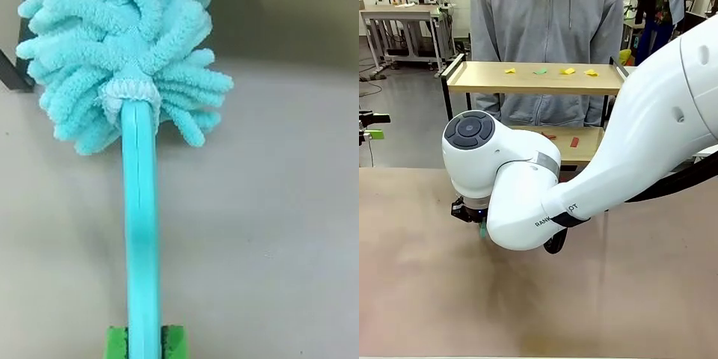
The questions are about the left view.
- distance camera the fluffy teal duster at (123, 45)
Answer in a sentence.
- The camera is separated from the fluffy teal duster at (123, 45) by 14 centimetres.
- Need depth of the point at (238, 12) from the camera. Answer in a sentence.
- From where the picture was taken, the point at (238, 12) is about 24 centimetres away.
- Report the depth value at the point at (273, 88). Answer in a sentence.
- The camera sees the point at (273, 88) at a depth of 23 centimetres.
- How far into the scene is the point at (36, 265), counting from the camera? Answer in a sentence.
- Relative to the camera, the point at (36, 265) sits at a depth of 21 centimetres.
